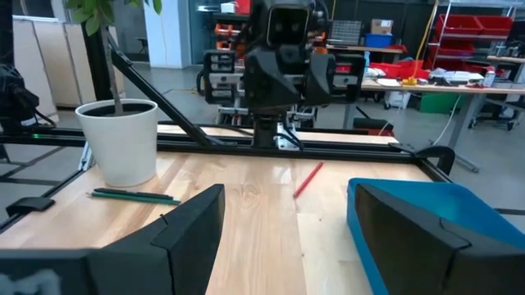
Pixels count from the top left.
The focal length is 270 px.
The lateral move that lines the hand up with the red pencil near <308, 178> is 7.9 cm to the right.
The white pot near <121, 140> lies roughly 41.1 cm from the fingertips.
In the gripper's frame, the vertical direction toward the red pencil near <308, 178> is down.
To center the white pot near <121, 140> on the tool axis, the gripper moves 24.7 cm to the left and 8.5 cm down.
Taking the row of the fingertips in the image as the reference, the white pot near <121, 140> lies above it.
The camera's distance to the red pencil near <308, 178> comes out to 53.9 cm.
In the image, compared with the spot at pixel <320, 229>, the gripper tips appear higher.
